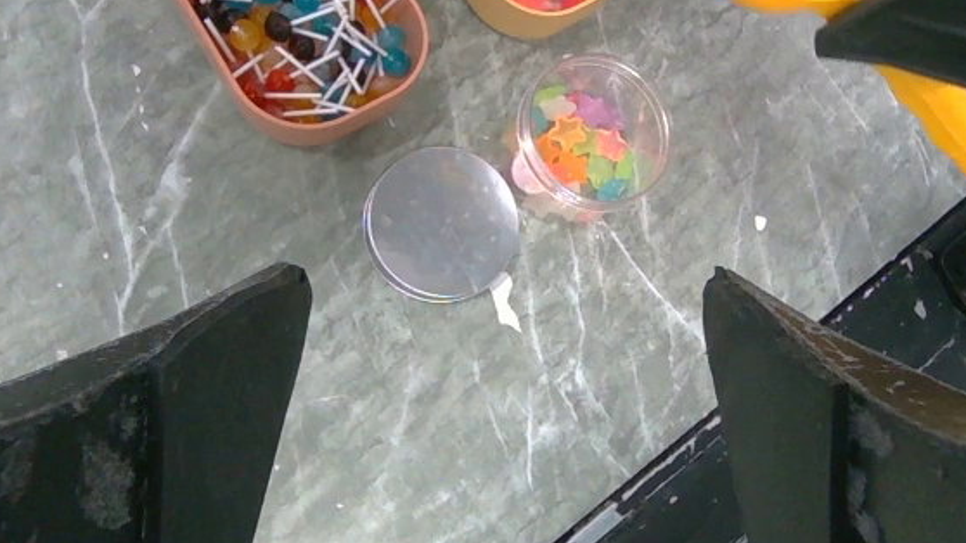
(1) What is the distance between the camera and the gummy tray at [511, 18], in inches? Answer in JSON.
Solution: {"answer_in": 16.5}
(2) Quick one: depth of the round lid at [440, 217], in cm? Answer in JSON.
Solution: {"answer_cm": 40.2}
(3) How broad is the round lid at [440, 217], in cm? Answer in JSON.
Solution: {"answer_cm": 8.2}
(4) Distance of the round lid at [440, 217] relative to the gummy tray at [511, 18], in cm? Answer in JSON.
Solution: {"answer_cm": 11.8}
